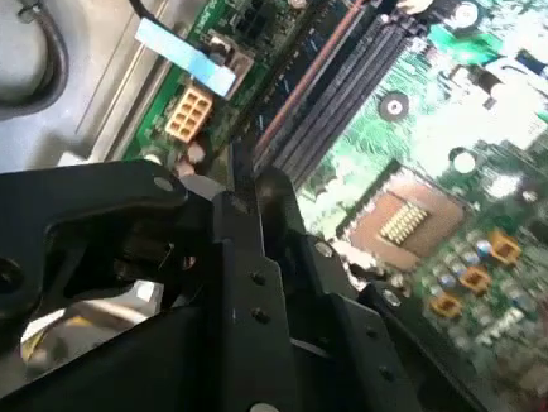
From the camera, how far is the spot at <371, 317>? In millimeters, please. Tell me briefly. Roughly 97 mm from the viewpoint.
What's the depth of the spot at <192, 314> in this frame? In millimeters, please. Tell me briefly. Approximately 85 mm.
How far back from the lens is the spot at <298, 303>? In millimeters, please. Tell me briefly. Approximately 106 mm.
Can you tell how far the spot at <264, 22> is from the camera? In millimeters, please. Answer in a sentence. Its depth is about 157 mm.
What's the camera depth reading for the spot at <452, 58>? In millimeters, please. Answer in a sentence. The depth is 171 mm.
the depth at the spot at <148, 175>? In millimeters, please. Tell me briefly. Around 108 mm.
